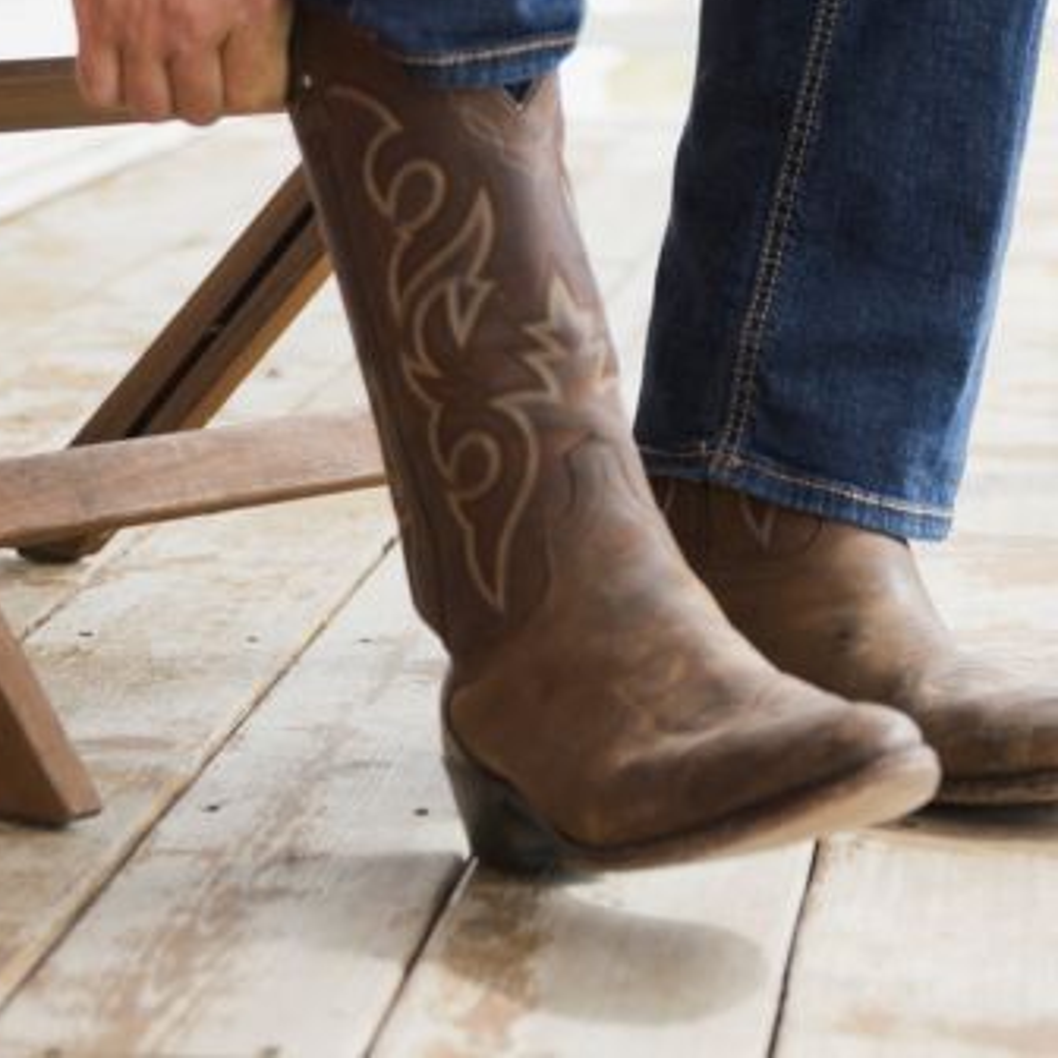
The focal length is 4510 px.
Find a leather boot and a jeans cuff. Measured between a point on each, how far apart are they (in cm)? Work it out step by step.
Leather boot: at (549, 502), depth ≈ 185.6 cm
Jeans cuff: at (804, 492), depth ≈ 200.8 cm
Gap in the image plane ≈ 11.8 cm
Depth gap = 200.8 - 185.6 = 15.2 cm
Straight-line distance = sqrt(gap in the image plane^2 + depth gap^2) = sqrt(11.8^2 + 15.2^2) = 19.2 cm
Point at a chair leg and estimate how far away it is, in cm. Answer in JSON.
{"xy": [212, 338], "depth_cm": 250.5}
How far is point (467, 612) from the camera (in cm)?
188.0
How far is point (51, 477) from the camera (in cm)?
222.2
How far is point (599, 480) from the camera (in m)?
1.86
